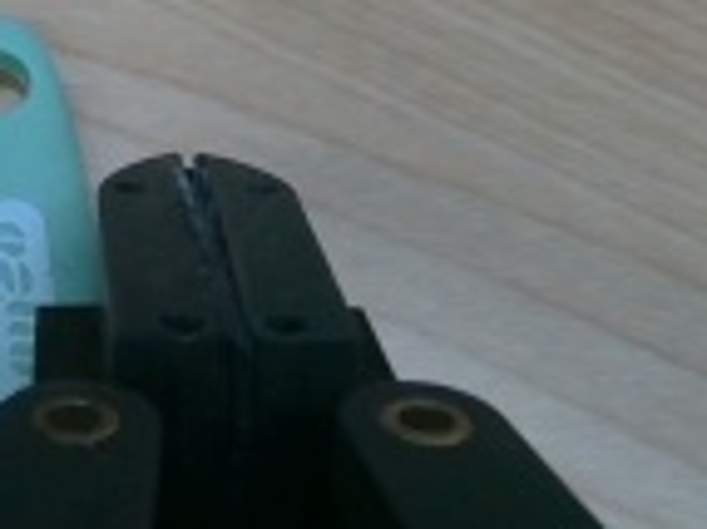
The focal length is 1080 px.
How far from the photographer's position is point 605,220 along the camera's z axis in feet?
0.420

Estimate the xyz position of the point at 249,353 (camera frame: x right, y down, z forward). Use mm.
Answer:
(-7, 6, 77)

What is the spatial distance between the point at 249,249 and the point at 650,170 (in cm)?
6.1

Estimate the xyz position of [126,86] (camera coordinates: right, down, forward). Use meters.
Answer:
(-0.026, -0.020, 0.119)

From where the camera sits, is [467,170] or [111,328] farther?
[467,170]

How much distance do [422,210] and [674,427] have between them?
0.034m

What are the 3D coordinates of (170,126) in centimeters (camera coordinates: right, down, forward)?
(-2.0, -1.5, 11.9)

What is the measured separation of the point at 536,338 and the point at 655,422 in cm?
1.4

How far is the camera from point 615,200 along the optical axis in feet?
0.422

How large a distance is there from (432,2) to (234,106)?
2.7cm

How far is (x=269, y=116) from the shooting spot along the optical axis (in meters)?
0.122

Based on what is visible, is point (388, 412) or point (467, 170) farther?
point (467, 170)

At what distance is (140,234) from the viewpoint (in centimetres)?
8.7

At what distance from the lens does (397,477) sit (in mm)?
69

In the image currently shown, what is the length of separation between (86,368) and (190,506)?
13 mm

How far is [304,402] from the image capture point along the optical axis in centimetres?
7.9

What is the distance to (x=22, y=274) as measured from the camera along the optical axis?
0.089 metres

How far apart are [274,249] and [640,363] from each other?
2.10 inches

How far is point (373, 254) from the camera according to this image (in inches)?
4.76

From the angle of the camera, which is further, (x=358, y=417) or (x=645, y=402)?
(x=645, y=402)

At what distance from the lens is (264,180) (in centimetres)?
10.1
